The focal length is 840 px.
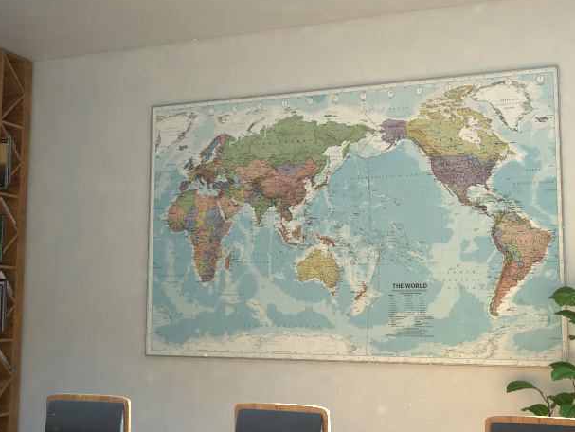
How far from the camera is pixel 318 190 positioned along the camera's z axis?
636 cm

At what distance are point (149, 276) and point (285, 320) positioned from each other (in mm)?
1251

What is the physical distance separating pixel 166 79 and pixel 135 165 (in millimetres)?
764

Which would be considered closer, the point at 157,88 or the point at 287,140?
the point at 287,140

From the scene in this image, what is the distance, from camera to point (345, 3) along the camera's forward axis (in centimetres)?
610

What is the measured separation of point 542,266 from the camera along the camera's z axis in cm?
570

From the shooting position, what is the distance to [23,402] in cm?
717

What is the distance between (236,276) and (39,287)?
1.89 metres

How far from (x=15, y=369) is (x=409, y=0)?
4429 millimetres

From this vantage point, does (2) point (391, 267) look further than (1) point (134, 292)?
No

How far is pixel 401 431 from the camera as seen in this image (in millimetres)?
5951

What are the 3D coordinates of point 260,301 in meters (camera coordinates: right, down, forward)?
(-0.20, 0.66, 6.44)

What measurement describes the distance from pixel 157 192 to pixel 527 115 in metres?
2.97

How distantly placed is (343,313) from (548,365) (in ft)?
4.81

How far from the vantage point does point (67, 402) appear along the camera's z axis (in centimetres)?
356

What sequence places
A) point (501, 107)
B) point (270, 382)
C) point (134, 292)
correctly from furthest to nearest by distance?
1. point (134, 292)
2. point (270, 382)
3. point (501, 107)

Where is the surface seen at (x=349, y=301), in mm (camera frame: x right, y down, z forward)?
(452, 630, 6179)

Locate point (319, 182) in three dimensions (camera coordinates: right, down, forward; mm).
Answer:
(244, -255, 6369)

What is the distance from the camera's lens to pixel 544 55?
5875 millimetres

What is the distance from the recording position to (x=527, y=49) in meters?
5.92

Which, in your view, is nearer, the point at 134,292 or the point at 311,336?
the point at 311,336

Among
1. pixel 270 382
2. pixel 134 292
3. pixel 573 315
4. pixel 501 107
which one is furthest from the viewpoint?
pixel 134 292

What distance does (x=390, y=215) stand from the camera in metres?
6.13
